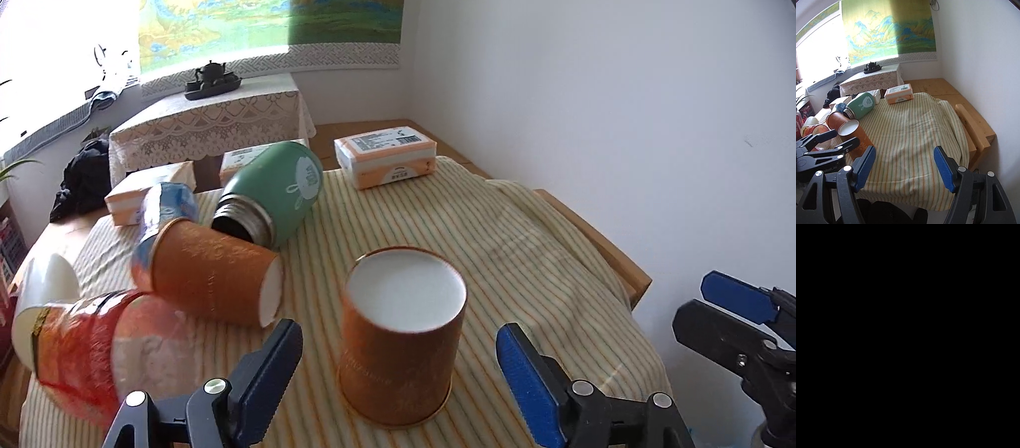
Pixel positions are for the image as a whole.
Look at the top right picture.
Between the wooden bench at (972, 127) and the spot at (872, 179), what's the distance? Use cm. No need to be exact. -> 33 cm
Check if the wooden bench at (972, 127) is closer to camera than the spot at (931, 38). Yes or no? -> Yes
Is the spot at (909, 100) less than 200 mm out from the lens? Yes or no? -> No
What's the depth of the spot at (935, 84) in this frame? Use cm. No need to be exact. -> 150 cm
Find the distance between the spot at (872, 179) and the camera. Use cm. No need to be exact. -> 18 cm
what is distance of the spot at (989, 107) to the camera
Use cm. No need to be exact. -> 66 cm
